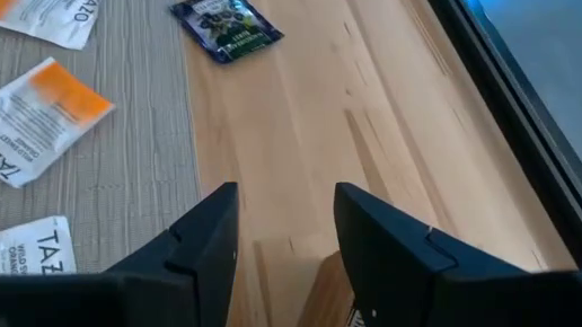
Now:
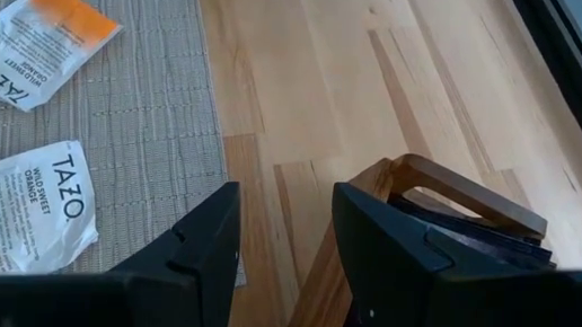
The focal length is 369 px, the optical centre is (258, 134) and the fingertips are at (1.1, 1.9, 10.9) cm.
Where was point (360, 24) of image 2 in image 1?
[337, 104]
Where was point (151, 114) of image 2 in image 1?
[137, 190]
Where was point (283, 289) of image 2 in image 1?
out of view
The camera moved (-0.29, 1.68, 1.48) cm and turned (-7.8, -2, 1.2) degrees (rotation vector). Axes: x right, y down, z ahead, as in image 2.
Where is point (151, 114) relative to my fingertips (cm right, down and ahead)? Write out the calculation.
Same point in image 1: (137, 190)
Lens distortion: small
Corrected for the turn = (137, 190) rotated by (7.8, 2, -1.2) degrees = (153, 141)
Shift in y = 141 - 114 = 27 px
Pixels from centre = 141 - 134 = 7 px
Depth = (focal length × move down - pixels from centre × move ahead) / shift = (369 × 1.68 - 7 × 1.48) / 27 = (619.92 - 10.36) / 27 = 609.56 / 27 = 22.6 cm
Right of the camera = (x - centre x) × depth / focal length = (151 - 258) × 22.6 / 369 = -6.6 cm
Down from the camera = (y - centre y) × depth / focal length = (114 - 134) × 22.6 / 369 = -1.2 cm
Offset = (right, down, depth) - fingertips = (-6.6, -1.2, 22.6) - (1.1, 1.9, 10.9) = (-7.7, -3.1, 11.7) cm
If I closed now, would that point be between the fingertips? no
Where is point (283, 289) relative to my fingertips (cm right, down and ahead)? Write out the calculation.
Same point in image 1: out of view, so can't triangulate
Estimated depth ≈ 19.5 cm
Right of the camera = (x - centre x) × depth / focal length = (283 - 258) × 19.5 / 369 = 1.3 cm
Down from the camera = (y - centre y) × depth / focal length = (289 - 134) × 19.5 / 369 = 8.2 cm
Offset = (right, down, depth) - fingertips = (1.3, 8.2, 19.5) - (1.1, 1.9, 10.9) = (0.2, 6.3, 8.6) cm
If I closed now, would that point be between the fingertips? no
